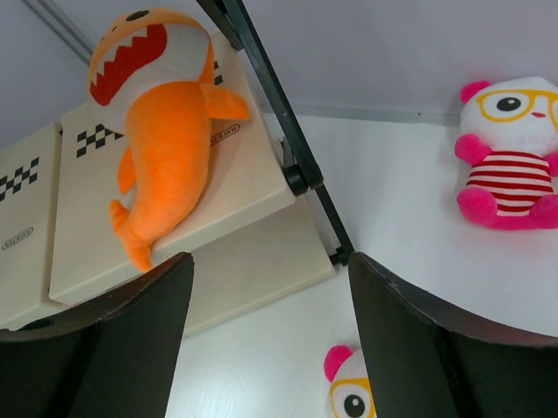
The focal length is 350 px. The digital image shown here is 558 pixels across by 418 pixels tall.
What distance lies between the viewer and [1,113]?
0.618m

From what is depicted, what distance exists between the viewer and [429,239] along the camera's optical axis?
1.430 ft

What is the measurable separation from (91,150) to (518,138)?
0.470 m

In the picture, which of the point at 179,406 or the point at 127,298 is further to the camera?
the point at 179,406

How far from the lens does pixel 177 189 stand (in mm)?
254

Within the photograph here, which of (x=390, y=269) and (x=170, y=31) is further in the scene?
(x=390, y=269)

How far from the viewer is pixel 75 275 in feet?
0.964

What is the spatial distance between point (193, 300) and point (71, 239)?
8.18 inches

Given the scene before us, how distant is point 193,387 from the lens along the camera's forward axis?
45.3 centimetres

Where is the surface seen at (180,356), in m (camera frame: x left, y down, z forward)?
(0.139, 0.207, 0.479)

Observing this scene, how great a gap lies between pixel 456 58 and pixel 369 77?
0.118 metres

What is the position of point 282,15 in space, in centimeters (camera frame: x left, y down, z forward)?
(-0.5, -26.2, 46.3)

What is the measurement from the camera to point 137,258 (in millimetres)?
268

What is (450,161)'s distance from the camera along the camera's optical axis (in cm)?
47.2

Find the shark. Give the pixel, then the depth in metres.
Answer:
(160, 122), 0.251 metres

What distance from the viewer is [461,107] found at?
0.485 metres

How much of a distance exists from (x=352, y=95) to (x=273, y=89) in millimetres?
331

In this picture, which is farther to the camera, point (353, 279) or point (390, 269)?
point (390, 269)
